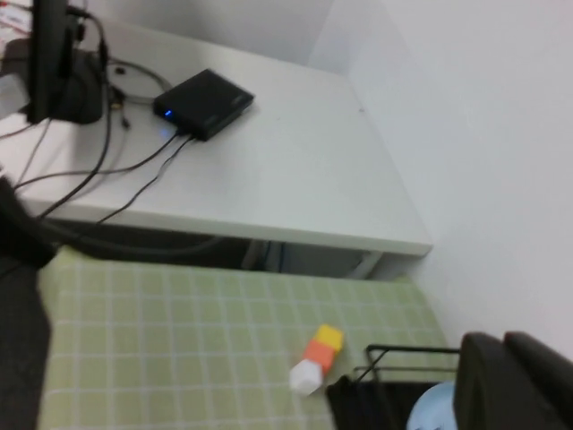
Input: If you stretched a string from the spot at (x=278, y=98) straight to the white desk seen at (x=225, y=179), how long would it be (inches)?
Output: About 12.8 inches apart.
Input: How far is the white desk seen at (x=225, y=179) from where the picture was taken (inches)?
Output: Estimated at 36.2 inches.
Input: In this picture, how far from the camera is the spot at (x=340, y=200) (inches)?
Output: 38.6 inches or so.
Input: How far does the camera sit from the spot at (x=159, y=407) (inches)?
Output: 25.5 inches, roughly.
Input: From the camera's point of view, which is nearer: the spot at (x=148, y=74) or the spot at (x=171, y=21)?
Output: Going with the spot at (x=148, y=74).
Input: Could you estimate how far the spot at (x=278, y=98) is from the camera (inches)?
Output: The camera is 45.9 inches from the spot at (x=278, y=98).
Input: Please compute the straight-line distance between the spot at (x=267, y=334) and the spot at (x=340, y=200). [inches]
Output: Approximately 12.6 inches.
